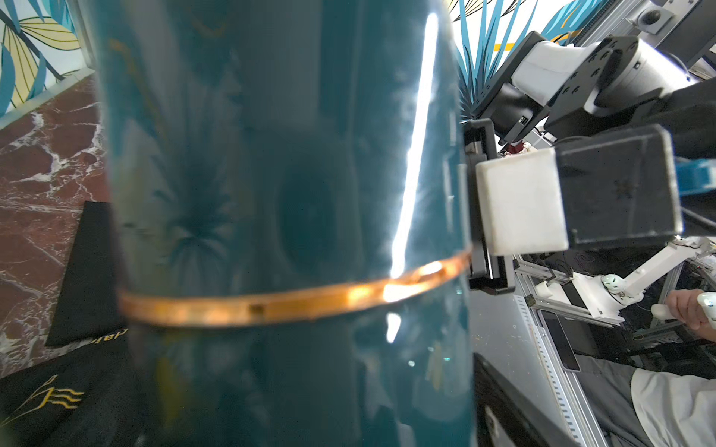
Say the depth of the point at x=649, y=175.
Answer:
Approx. 6.8 cm.
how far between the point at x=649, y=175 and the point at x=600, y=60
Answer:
Approx. 18.3 cm.
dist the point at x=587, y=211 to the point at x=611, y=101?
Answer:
Approx. 17.3 cm.
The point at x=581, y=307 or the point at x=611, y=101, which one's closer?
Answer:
The point at x=611, y=101.
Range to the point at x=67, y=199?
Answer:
Approx. 40.7 cm.
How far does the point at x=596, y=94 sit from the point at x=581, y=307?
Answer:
Approx. 94.0 cm.
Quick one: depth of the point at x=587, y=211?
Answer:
Approx. 7.4 cm.
